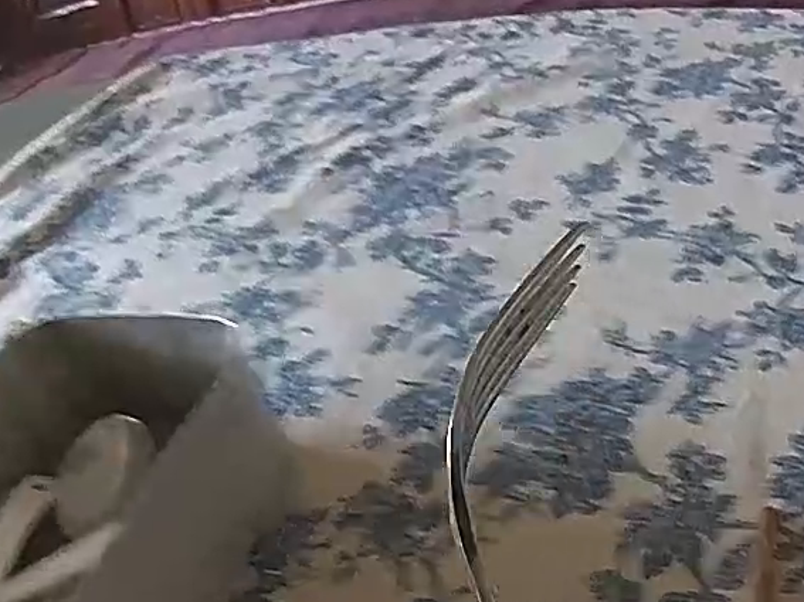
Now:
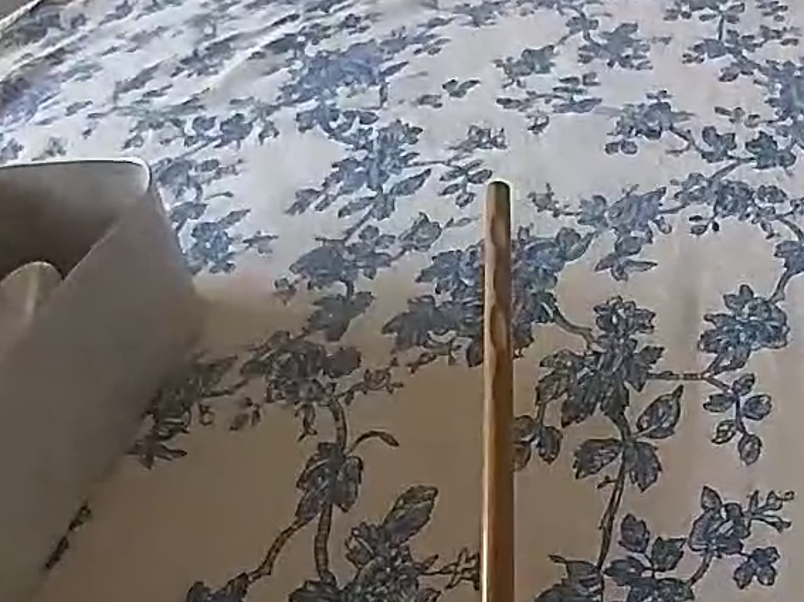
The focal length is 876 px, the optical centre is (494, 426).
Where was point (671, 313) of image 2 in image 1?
[741, 458]
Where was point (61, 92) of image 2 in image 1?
[132, 206]
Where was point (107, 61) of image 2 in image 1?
[175, 172]
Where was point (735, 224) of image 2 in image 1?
[799, 357]
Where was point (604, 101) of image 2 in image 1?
[669, 222]
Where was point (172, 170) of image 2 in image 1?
[249, 301]
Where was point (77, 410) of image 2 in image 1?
[184, 572]
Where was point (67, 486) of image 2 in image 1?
out of view
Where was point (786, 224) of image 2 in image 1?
out of view
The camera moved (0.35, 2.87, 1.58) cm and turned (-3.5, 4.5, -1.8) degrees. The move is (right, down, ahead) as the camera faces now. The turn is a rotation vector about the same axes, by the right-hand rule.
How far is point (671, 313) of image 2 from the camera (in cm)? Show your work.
In image 1: (741, 458)
Lens distortion: small
Without the rotation = (741, 458) rotated by (3.5, -4.5, 1.8) degrees = (668, 411)
Parallax in y = 411 - 313 = 98 px
Pixels from centre = 411 - 426 = -15 px
Depth = (focal length * move down - pixels from centre * move ahead) / parallax = (876 * 2.87 - (-15) * 1.58) / 98 = (2514.12 - (-23.7)) / 98 = 2537.82 / 98 = 25.9 cm
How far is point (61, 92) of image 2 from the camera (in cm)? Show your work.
In image 1: (132, 206)
Lens distortion: too large to triangulate
Depth ≈ 46.2 cm
